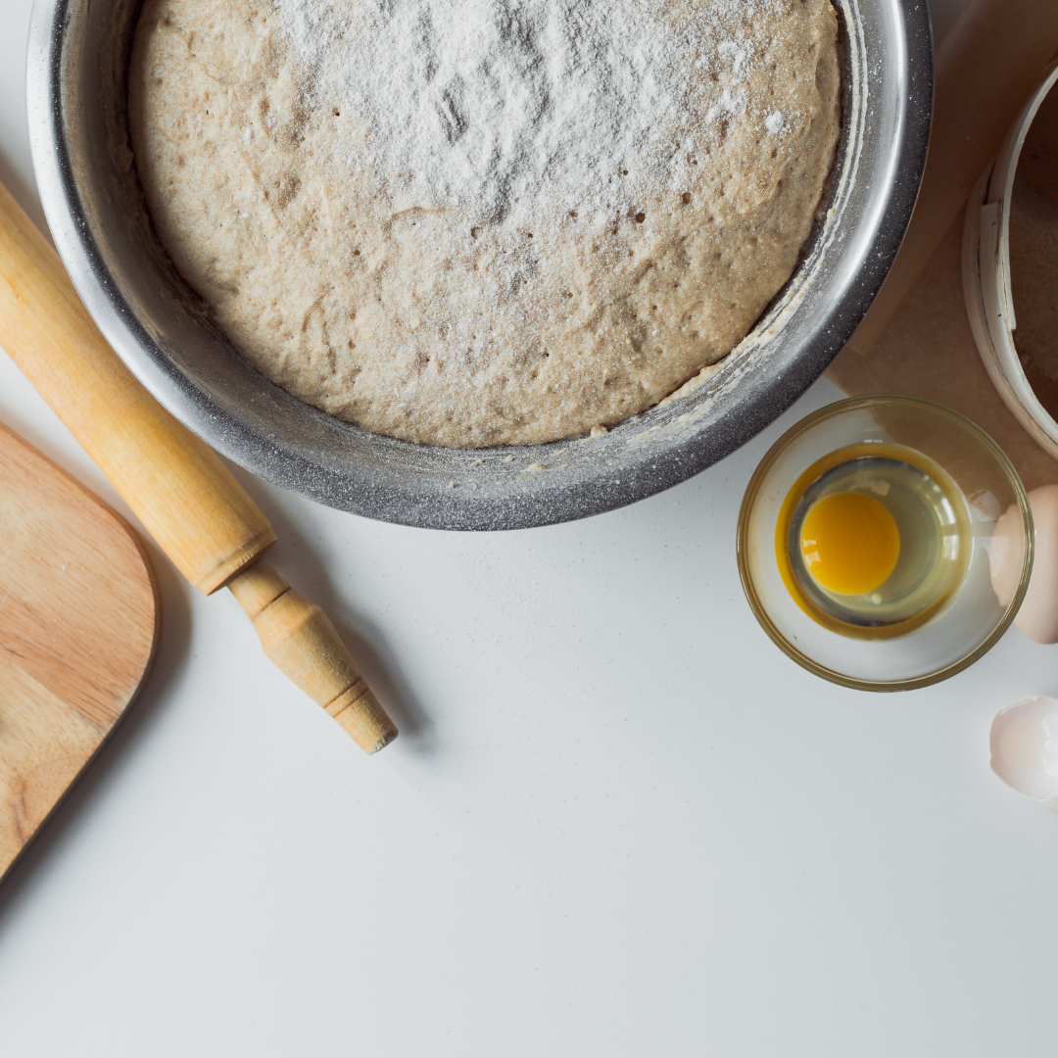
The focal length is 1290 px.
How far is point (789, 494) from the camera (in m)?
0.474
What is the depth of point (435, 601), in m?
0.492
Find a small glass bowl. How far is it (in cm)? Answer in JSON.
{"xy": [965, 604], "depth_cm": 47.0}
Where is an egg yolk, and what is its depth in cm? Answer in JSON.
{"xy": [849, 543], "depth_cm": 48.4}
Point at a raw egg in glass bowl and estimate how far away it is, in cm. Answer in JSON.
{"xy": [884, 542], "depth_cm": 48.6}
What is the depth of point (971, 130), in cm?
46.0
